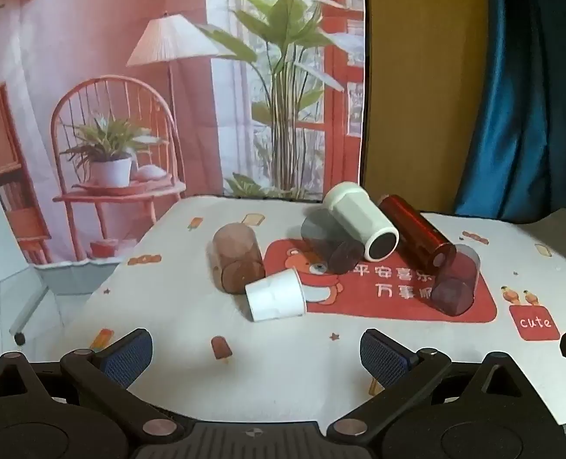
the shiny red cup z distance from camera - 50.7 cm
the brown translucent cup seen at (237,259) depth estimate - 42.1 cm
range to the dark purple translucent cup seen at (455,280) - 38.0 cm
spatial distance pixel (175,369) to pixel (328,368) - 17.5 cm
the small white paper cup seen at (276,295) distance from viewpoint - 37.9 cm
